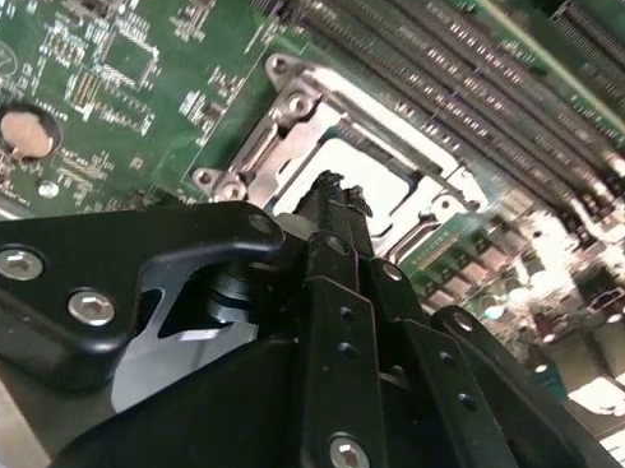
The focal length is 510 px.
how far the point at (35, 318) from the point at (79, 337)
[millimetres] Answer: My estimate is 6 millimetres.
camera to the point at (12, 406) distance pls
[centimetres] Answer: It's 6.4 centimetres away.
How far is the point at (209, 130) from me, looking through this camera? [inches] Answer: 7.6 inches from the camera.
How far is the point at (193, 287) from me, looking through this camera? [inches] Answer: Approximately 4.2 inches.
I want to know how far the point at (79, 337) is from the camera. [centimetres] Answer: About 6.5 centimetres from the camera.
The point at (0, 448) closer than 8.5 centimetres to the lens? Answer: yep
